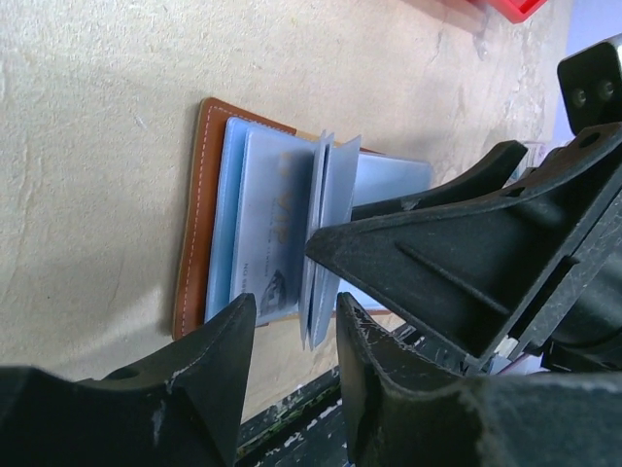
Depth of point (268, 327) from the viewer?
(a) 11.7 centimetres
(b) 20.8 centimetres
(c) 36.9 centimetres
(b) 20.8 centimetres
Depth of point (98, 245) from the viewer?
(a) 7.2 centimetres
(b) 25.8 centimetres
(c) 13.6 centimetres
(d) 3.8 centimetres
(c) 13.6 centimetres
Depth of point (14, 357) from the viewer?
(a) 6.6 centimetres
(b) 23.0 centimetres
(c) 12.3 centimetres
(c) 12.3 centimetres
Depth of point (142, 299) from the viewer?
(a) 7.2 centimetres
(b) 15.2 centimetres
(b) 15.2 centimetres
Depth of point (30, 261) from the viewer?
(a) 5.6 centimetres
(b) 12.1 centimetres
(b) 12.1 centimetres
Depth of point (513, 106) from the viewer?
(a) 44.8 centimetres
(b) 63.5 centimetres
(a) 44.8 centimetres
